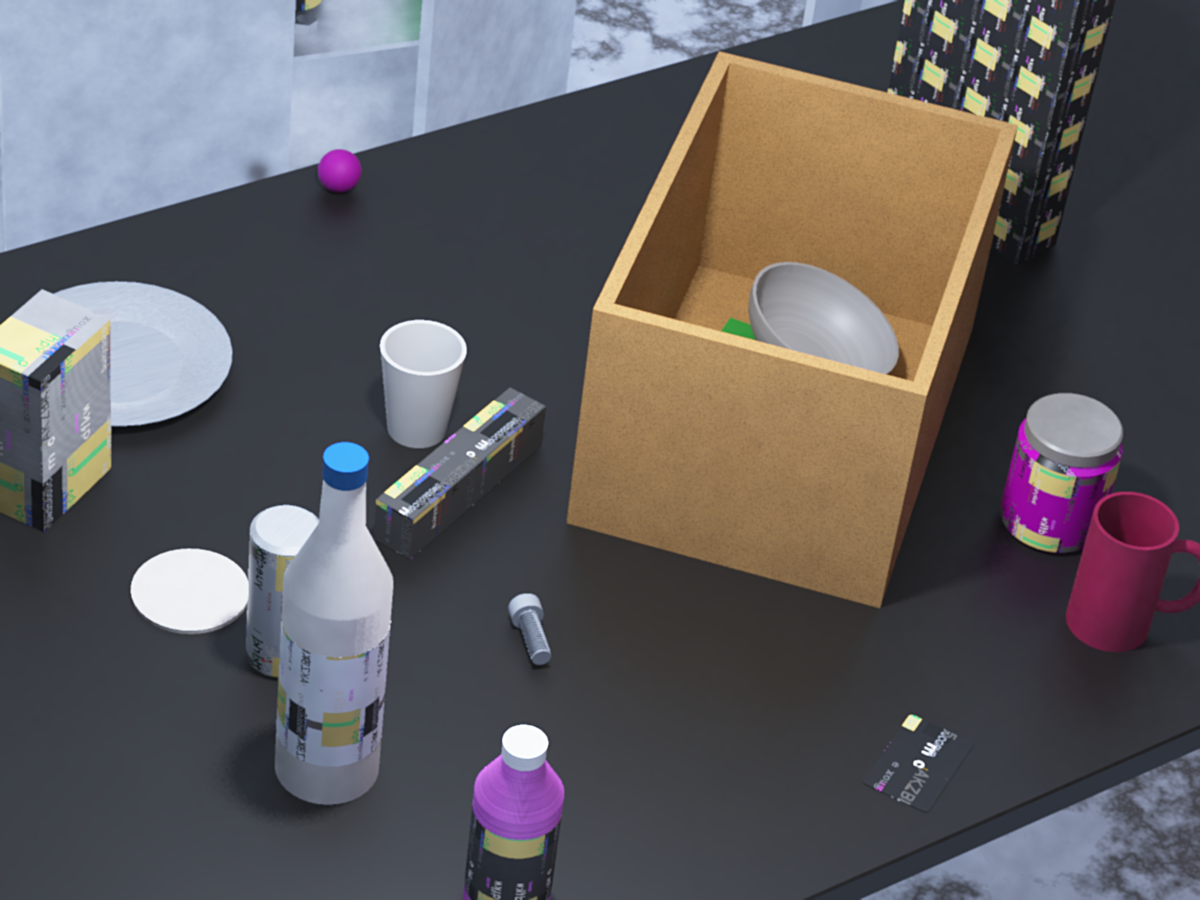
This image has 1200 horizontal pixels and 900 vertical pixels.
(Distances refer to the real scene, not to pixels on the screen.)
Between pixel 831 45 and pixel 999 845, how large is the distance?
3.037ft

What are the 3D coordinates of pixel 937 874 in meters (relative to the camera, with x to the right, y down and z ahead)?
(0.365, 0.459, 3.401)

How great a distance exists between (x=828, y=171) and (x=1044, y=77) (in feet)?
0.691

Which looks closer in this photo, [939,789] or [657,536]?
[939,789]

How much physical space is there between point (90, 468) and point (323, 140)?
131.0cm

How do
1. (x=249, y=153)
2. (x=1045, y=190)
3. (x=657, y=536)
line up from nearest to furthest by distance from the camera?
(x=657, y=536) → (x=1045, y=190) → (x=249, y=153)

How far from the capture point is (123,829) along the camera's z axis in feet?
7.334

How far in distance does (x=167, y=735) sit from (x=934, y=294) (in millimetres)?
824

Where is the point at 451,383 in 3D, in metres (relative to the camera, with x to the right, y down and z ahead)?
(-0.120, -0.054, 2.536)

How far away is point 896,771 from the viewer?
92.64 inches

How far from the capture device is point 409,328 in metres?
2.562

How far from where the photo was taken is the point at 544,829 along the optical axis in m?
2.140

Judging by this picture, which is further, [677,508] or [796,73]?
[796,73]

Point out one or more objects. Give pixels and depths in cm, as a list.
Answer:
- box (53, 407): 239.1 cm

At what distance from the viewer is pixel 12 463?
242.8 centimetres

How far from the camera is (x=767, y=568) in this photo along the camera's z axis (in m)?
2.495

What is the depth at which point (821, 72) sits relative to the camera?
3054 millimetres

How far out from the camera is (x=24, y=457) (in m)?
2.417
